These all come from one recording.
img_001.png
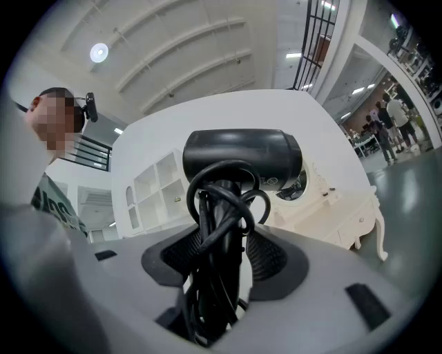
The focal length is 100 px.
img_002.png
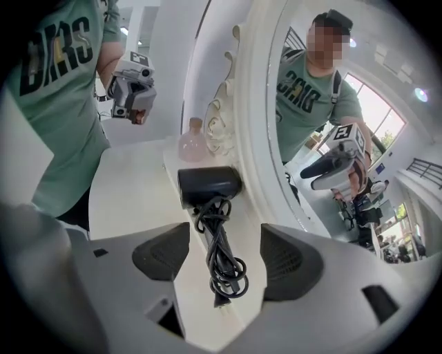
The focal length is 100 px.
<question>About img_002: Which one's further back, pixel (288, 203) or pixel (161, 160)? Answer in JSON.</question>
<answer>{"result": "pixel (161, 160)"}</answer>
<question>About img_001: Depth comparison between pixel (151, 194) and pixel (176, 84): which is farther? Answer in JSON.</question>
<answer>{"result": "pixel (176, 84)"}</answer>
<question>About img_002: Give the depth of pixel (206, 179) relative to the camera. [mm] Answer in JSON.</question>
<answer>{"result_mm": 161}</answer>
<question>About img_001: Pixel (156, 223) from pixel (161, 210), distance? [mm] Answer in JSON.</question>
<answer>{"result_mm": 169}</answer>
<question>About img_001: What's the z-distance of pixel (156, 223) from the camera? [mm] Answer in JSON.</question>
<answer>{"result_mm": 1086}</answer>
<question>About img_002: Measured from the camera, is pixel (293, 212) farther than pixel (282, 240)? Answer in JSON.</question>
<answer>{"result": true}</answer>
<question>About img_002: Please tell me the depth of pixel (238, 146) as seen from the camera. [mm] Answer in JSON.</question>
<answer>{"result_mm": 178}</answer>
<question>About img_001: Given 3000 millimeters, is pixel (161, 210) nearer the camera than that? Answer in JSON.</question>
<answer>{"result": true}</answer>
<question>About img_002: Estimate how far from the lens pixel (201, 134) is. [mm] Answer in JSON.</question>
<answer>{"result_mm": 254}</answer>
